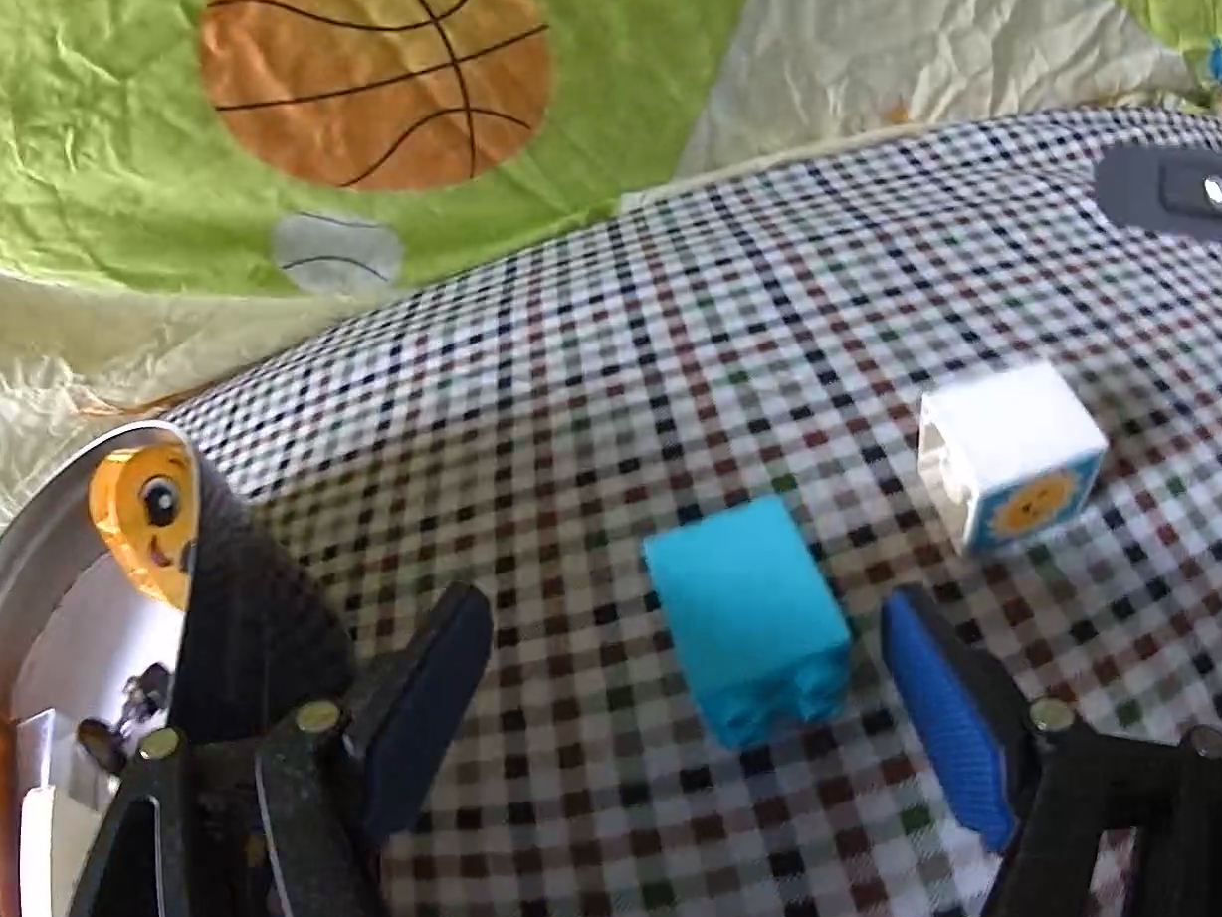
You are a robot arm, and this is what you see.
What's the actual width across the turquoise toy brick at pixel (752, 616) (mm)? No need to be exact. Answer: 31
Does the checked cloth or the basketball-print quilt at pixel (261, 46) sit farther from the camera? Answer: basketball-print quilt
How far does the turquoise toy brick at pixel (752, 616) lie from the point of view of this shot (mm)? No need to be exact. Answer: 111
